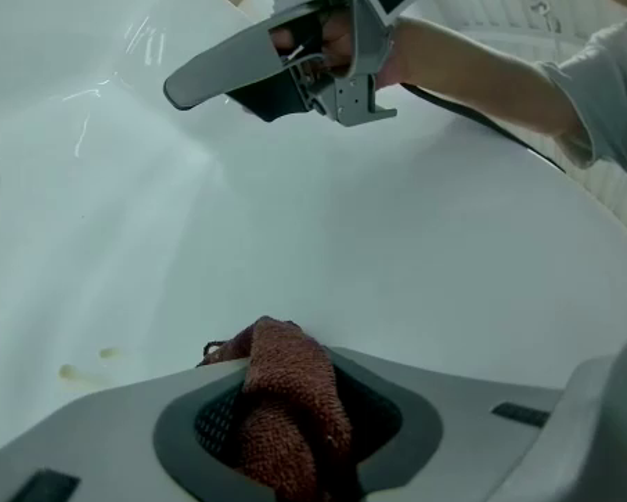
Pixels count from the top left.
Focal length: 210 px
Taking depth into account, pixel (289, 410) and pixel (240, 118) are 66cm apart.
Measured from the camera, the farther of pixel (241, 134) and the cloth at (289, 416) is pixel (241, 134).
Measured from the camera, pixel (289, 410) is 7cm away.
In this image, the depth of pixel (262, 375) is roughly 7cm.
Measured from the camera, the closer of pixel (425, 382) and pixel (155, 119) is pixel (425, 382).
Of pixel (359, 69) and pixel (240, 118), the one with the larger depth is pixel (240, 118).
